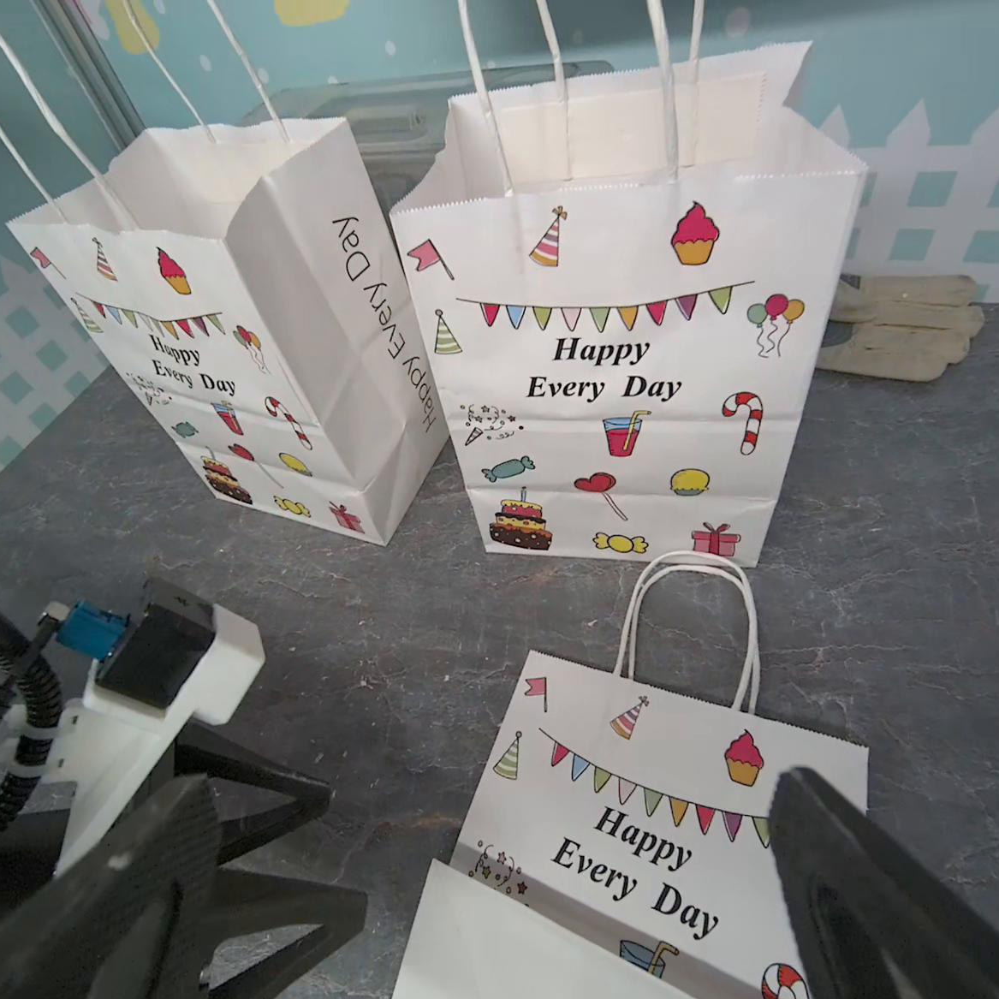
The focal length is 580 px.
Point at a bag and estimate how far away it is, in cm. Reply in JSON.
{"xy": [219, 258], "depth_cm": 32.1}
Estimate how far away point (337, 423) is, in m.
0.422
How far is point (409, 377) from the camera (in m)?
0.498
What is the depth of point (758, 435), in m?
0.335
